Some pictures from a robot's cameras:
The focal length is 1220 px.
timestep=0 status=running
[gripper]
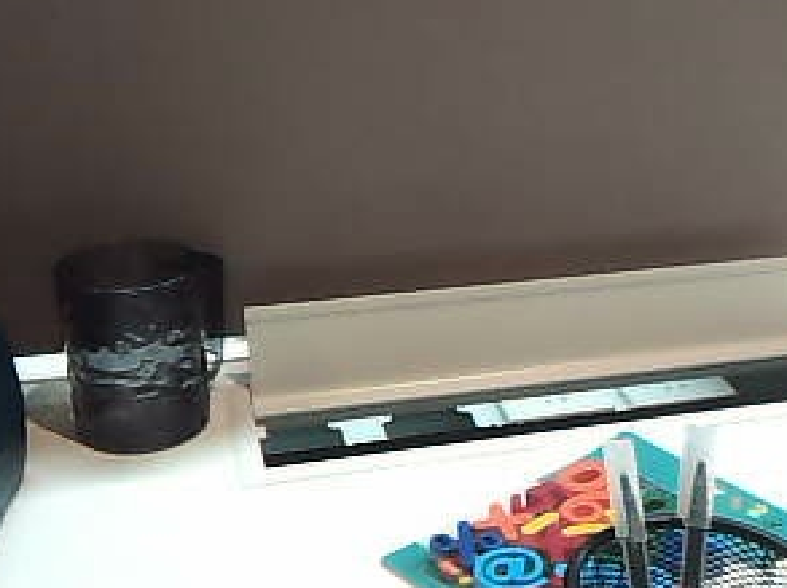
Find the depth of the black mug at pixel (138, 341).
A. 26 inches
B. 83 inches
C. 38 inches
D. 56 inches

A.

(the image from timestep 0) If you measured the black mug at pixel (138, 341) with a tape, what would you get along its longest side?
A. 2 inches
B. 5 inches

B.

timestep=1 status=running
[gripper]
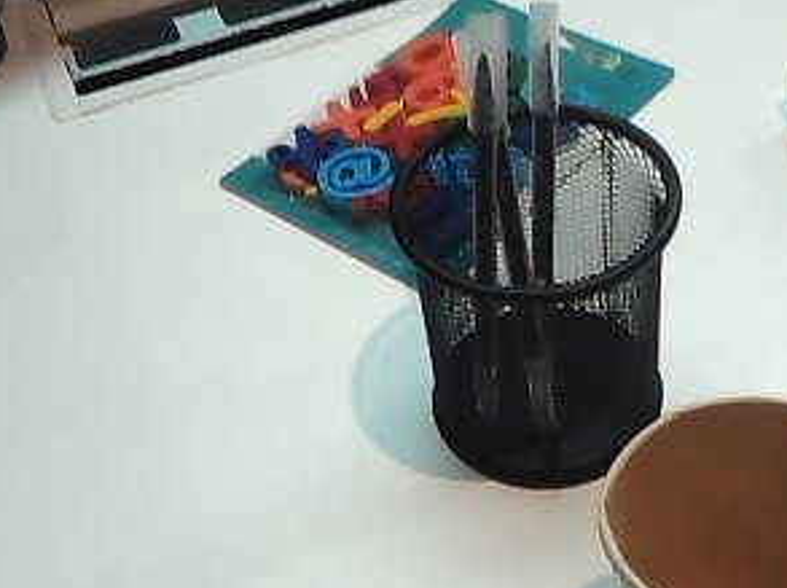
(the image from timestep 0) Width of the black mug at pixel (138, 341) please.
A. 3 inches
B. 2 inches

A.

